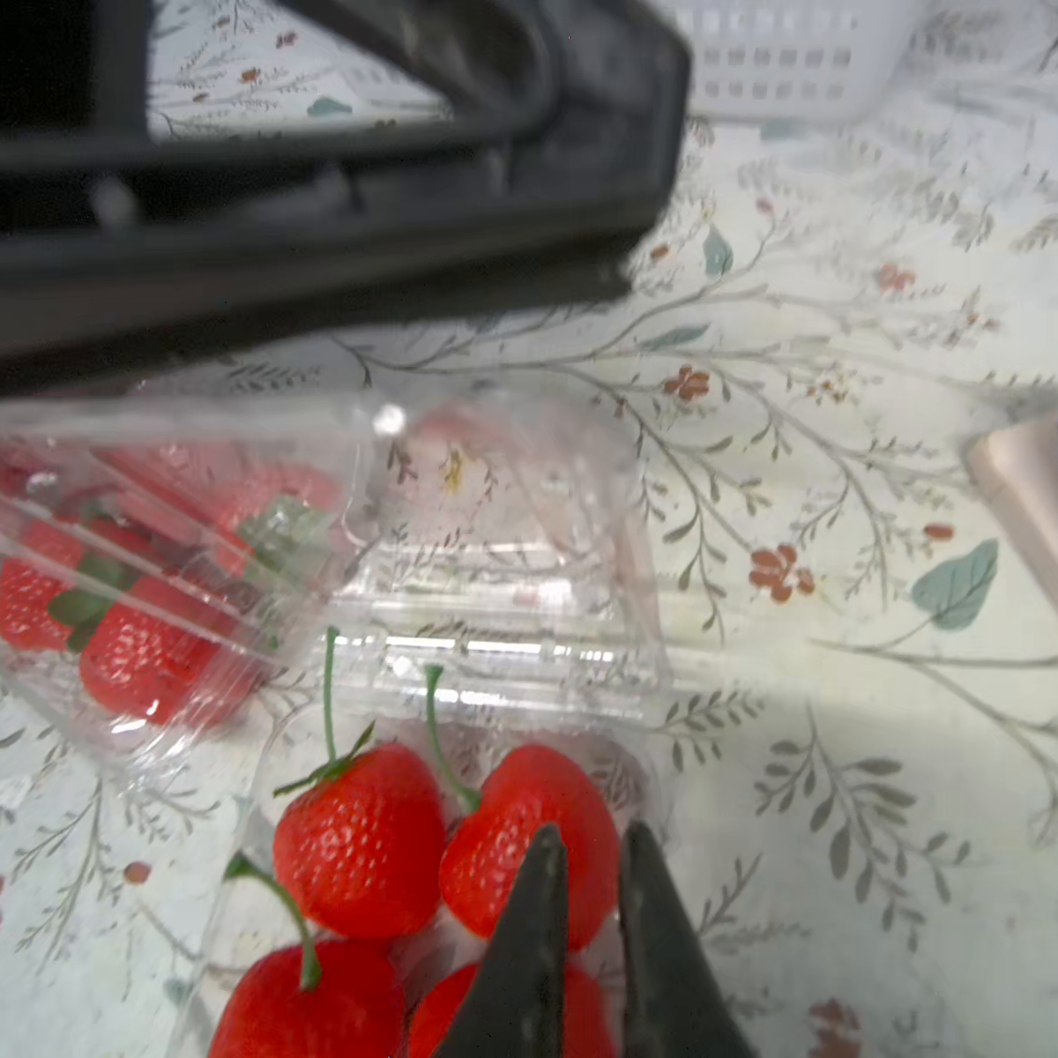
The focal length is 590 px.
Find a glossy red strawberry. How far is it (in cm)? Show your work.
Location: (357, 843)
Edges: (274, 841), (443, 841)
Apparent size = 443 - 274 = 169 px
True size ≈ 3.9 cm
Depth = focal length * true size / apparent size = 590 * 3.9 / 169 = 13.6 cm
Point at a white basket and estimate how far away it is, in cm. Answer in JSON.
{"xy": [786, 60], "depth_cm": 24.3}
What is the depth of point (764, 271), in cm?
24.4
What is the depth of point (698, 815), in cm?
15.6
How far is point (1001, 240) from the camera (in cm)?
23.5
